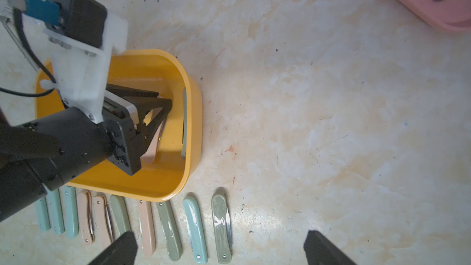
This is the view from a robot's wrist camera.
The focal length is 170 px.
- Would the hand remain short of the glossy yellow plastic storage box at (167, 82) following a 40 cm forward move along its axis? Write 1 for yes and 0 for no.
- 0
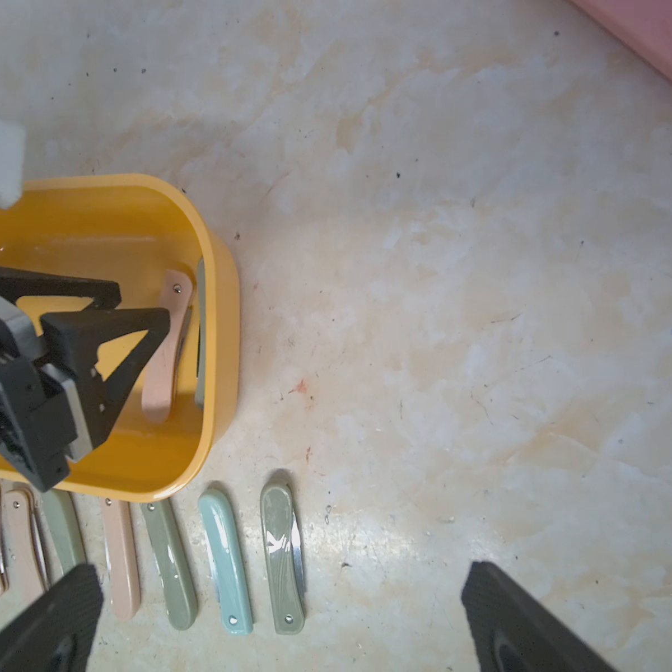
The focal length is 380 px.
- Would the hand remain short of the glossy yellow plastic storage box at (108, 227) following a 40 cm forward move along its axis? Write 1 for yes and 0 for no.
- 0
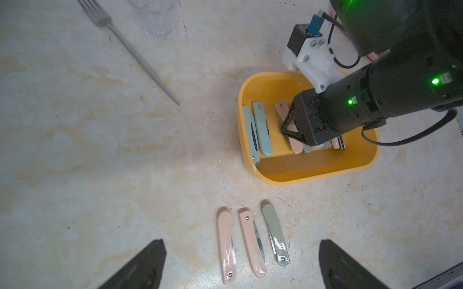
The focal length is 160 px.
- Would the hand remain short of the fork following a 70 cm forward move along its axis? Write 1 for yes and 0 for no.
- 0
